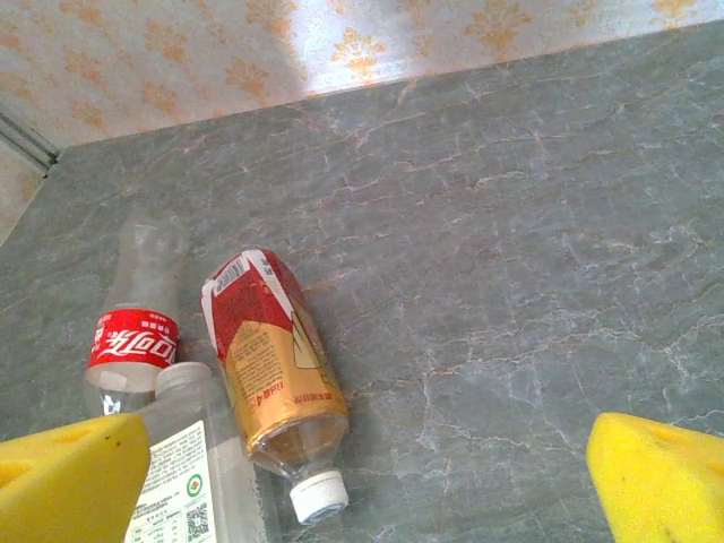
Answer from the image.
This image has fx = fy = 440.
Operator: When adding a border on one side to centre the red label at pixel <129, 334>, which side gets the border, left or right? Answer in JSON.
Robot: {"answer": "left"}
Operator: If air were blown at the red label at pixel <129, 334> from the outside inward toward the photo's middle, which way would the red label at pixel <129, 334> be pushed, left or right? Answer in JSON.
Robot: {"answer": "right"}
